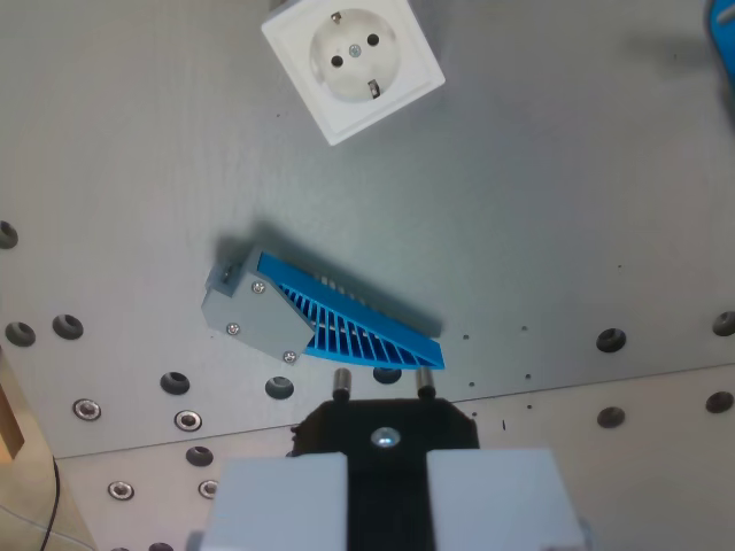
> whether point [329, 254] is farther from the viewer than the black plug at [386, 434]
yep
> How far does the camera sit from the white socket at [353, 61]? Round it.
I'd say 32 cm.
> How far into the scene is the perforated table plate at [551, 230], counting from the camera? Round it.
Roughly 40 cm from the viewpoint.
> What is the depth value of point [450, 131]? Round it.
About 37 cm from the camera.
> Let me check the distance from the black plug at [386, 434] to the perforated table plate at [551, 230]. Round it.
The distance is about 31 cm.
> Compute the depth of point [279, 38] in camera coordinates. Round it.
30 cm from the camera.
